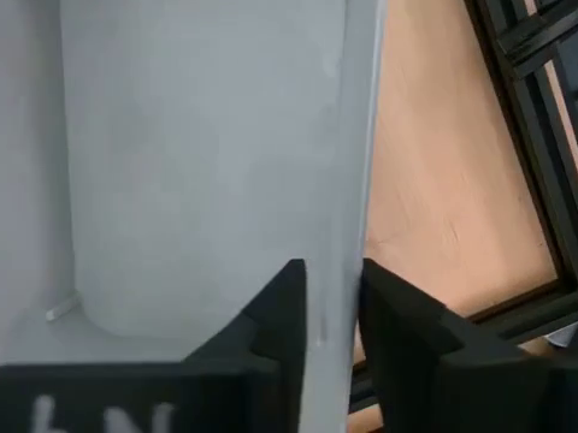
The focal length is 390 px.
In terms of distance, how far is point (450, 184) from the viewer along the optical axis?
0.800 feet

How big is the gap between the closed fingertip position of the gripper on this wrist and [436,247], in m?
0.165

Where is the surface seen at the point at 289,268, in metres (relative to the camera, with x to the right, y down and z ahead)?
(0.000, 0.013, 0.097)

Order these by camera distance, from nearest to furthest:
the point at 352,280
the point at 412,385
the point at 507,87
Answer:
1. the point at 412,385
2. the point at 352,280
3. the point at 507,87

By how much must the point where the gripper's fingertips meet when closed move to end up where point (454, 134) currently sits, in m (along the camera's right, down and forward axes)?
(0.089, -0.070, 0.130)

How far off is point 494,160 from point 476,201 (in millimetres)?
28

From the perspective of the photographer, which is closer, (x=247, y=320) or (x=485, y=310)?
(x=247, y=320)

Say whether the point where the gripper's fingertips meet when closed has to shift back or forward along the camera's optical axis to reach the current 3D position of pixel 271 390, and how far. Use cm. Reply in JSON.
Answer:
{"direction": "back", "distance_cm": 6.3}

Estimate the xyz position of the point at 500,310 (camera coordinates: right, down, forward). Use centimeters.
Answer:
(14.2, 6.3, 25.6)

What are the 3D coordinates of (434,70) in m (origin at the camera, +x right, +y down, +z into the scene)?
(0.087, -0.088, 0.232)

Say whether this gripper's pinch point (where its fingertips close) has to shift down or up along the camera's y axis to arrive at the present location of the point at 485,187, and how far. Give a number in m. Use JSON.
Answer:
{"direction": "up", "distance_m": 0.038}

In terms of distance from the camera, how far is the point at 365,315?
92mm

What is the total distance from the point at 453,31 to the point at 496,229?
125 mm

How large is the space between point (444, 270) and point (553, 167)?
90 mm

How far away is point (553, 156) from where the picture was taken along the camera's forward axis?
0.231 m

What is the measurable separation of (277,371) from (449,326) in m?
0.033

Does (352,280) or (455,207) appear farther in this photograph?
(455,207)

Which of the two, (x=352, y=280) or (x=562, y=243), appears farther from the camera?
(x=562, y=243)

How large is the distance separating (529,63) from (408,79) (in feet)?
0.220

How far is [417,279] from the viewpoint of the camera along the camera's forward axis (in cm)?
25.6

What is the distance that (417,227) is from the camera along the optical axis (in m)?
0.249

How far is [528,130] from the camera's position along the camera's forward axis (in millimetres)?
227

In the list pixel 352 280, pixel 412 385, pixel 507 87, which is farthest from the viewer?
pixel 507 87

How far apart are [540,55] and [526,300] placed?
0.503ft

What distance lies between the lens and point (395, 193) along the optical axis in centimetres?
24.6

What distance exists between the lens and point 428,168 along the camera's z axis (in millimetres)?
243

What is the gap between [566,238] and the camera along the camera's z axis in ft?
0.787
